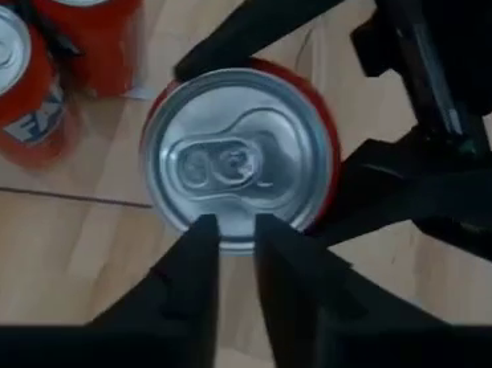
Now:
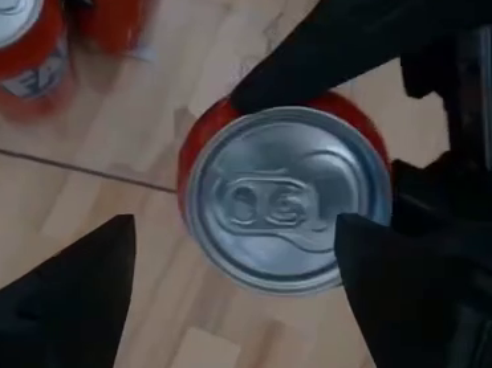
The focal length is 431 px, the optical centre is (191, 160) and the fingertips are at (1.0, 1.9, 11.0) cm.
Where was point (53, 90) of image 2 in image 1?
[56, 134]
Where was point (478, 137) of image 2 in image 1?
[432, 103]
